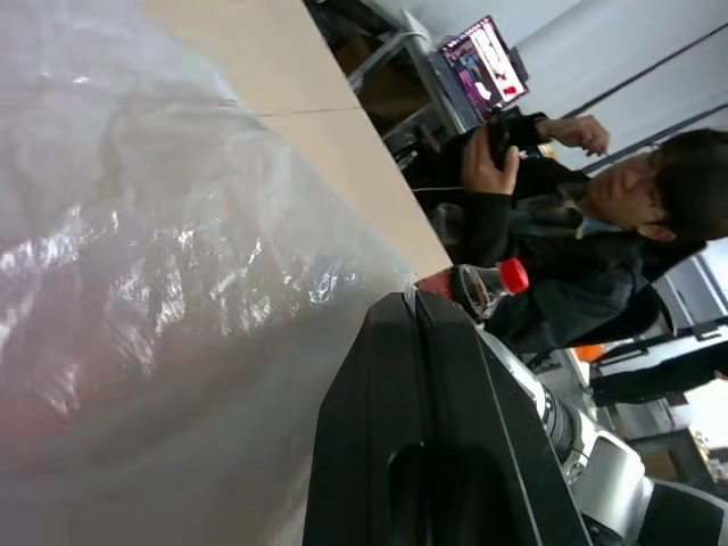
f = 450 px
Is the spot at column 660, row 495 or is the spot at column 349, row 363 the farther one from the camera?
the spot at column 660, row 495
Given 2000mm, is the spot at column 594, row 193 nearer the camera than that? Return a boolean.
true
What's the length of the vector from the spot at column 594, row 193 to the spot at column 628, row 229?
104mm
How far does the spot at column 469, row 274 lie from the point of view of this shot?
365mm
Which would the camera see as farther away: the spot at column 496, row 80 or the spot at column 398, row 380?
the spot at column 496, row 80
